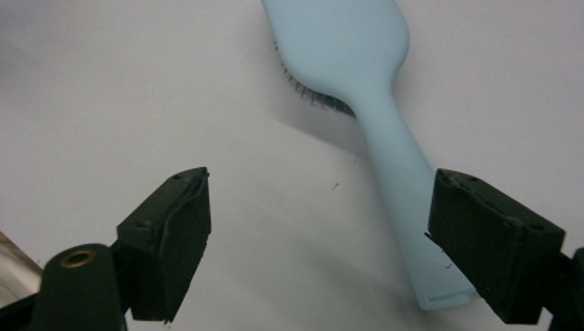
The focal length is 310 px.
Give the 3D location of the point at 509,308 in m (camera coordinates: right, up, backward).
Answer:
(0.047, -0.031, -0.066)

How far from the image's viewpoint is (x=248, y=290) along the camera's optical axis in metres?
0.152

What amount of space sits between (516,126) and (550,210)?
0.048m

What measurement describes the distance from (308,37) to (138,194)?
0.131 metres

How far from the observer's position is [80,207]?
182 millimetres

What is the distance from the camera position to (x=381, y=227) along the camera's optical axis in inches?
6.13

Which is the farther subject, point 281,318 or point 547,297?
point 281,318

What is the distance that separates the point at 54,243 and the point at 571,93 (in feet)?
0.997

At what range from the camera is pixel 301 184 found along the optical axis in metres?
0.171

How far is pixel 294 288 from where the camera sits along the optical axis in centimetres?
14.9

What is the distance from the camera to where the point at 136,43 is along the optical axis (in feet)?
0.774

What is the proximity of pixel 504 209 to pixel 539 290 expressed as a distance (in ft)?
0.058

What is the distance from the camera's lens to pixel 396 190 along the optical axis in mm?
134

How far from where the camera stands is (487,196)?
7.6 centimetres

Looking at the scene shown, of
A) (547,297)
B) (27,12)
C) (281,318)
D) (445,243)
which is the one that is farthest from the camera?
(27,12)

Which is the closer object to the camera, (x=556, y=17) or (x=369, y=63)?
(x=369, y=63)

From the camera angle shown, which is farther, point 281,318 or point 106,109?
point 106,109

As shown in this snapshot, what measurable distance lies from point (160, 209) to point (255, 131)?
12.2 centimetres

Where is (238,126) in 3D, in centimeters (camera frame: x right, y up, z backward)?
(-3.3, 2.4, -19.2)

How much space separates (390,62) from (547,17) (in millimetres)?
126

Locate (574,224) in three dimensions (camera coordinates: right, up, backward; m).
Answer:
(0.133, -0.028, -0.144)

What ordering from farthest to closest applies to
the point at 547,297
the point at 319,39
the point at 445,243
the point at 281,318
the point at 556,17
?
1. the point at 556,17
2. the point at 319,39
3. the point at 281,318
4. the point at 445,243
5. the point at 547,297

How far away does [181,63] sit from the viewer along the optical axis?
221 millimetres
